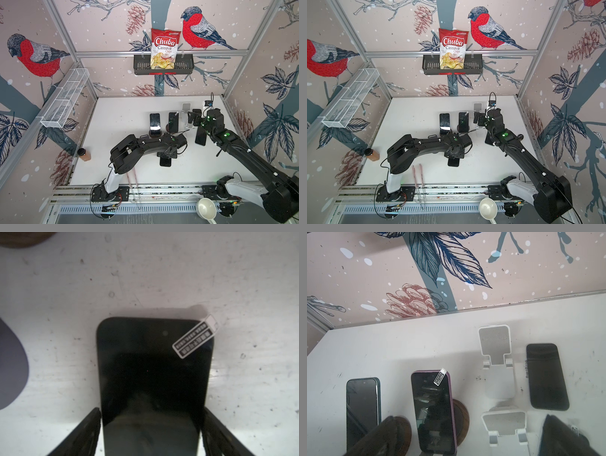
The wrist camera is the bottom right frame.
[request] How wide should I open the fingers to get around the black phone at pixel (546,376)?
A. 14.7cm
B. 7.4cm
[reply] B.
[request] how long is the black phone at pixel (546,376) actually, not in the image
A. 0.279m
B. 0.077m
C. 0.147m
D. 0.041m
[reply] C.
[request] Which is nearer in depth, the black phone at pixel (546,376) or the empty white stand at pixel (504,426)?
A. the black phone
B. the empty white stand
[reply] B.
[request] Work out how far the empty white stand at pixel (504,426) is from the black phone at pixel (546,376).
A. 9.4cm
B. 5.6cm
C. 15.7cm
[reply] C.
